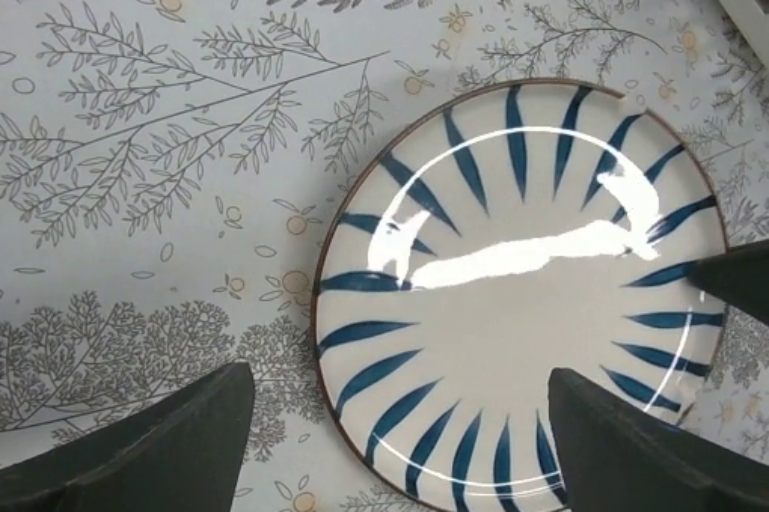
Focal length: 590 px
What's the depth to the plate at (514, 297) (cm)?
The plate sits about 28.8 centimeters away.
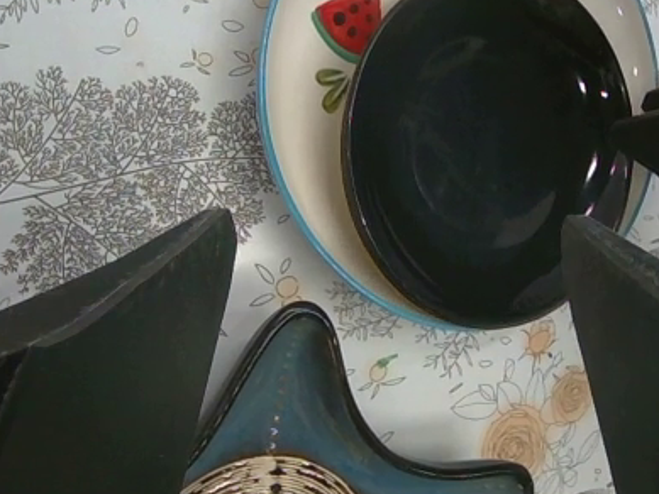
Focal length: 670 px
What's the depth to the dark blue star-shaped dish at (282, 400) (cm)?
The dark blue star-shaped dish at (282, 400) sits about 25.4 centimeters away.
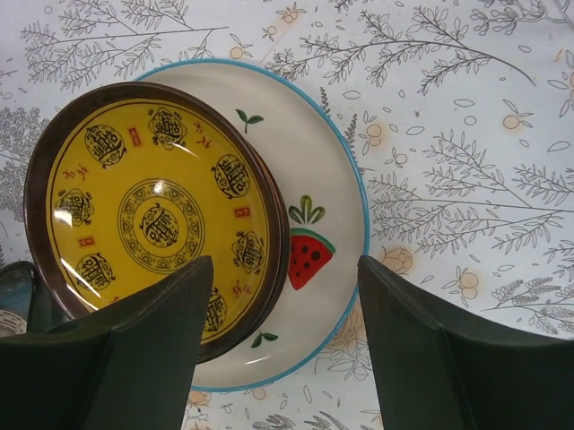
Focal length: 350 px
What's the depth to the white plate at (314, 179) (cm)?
The white plate at (314, 179) sits about 21.0 centimeters away.
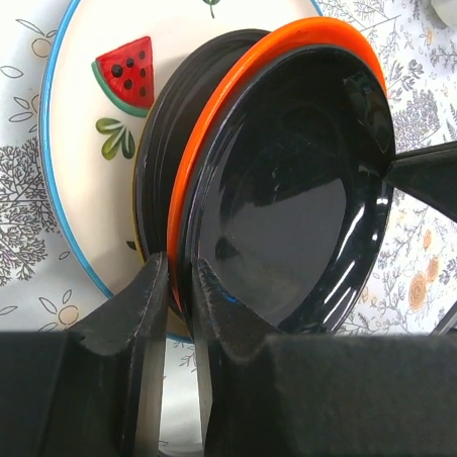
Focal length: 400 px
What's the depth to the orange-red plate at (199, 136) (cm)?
The orange-red plate at (199, 136) sits about 13.1 centimeters away.
